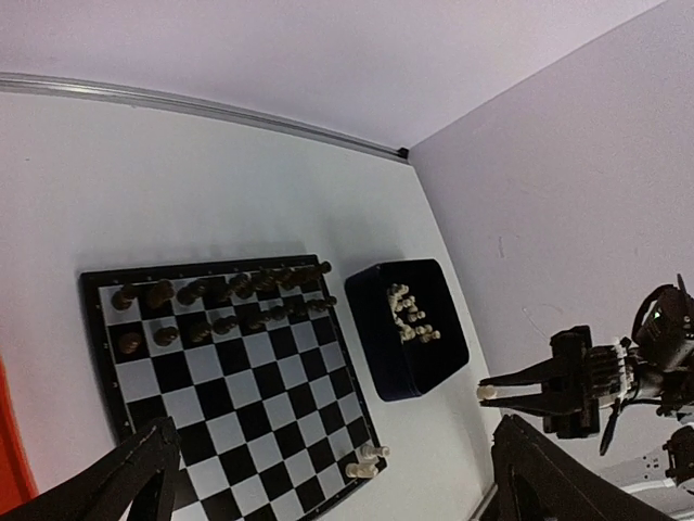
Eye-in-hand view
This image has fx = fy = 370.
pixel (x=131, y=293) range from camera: 0.27 m
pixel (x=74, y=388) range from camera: 0.22 m
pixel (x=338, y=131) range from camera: 0.68 m
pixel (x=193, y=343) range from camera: 0.30 m
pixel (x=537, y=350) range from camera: 0.69 m
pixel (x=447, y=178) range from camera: 0.81 m
